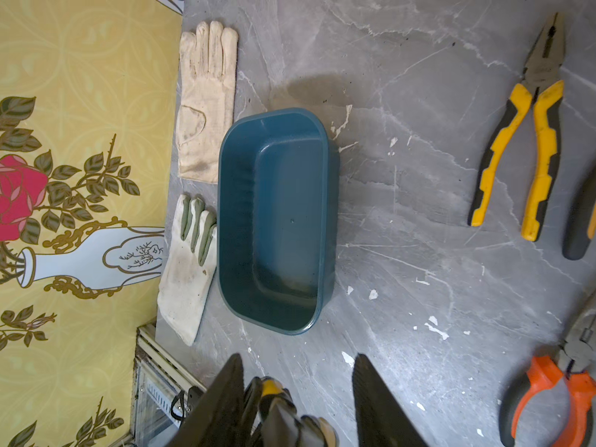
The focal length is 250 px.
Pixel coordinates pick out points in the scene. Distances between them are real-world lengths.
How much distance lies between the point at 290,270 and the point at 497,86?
295mm

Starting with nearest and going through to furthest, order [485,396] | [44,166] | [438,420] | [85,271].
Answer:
[485,396] < [438,420] < [44,166] < [85,271]

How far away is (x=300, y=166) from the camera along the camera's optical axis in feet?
1.127

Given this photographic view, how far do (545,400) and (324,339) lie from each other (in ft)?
0.717

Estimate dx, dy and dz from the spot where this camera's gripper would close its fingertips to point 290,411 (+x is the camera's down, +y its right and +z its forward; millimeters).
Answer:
(16, -1, 0)

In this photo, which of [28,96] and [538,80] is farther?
[28,96]

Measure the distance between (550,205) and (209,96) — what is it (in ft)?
1.511

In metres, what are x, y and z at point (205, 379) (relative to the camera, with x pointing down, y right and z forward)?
(0.275, -0.175, 0.469)

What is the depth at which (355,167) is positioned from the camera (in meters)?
0.311

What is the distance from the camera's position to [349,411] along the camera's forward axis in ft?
1.072

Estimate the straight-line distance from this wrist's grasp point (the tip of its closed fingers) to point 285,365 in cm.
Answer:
31.7

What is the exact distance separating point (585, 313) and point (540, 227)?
0.070m

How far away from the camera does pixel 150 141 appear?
0.509 metres

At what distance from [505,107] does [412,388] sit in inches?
11.28

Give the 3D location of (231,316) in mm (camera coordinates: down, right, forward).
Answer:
(149, -115, 430)

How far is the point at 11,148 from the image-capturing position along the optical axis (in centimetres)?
36.0

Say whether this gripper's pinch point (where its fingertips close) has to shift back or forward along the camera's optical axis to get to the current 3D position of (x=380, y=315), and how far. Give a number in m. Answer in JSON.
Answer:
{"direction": "forward", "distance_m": 0.207}

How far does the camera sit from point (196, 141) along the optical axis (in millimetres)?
449

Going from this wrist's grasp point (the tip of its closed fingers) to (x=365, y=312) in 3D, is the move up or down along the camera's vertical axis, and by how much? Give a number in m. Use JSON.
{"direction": "down", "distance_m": 0.051}

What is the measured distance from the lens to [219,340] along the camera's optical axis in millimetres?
446

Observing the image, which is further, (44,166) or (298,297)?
(44,166)

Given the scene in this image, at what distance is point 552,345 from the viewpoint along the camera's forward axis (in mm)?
230

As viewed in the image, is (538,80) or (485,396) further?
(485,396)

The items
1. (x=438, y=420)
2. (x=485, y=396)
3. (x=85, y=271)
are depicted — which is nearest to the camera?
(x=485, y=396)

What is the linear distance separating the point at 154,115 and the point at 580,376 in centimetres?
68.1

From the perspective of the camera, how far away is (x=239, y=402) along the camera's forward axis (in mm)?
89

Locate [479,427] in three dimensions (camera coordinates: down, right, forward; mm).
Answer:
(193, 184, 258)
